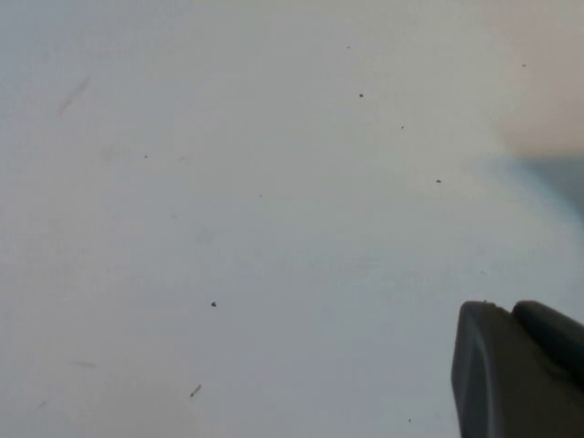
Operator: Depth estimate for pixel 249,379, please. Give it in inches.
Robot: 9 in, roughly.
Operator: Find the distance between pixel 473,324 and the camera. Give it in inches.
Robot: I'd estimate 4 in.
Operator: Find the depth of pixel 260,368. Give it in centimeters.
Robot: That's 24 cm.
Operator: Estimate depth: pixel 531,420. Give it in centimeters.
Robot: Looks like 6 cm.
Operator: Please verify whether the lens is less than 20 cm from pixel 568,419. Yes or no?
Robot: yes
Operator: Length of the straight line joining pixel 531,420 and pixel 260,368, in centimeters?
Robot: approx 19 cm
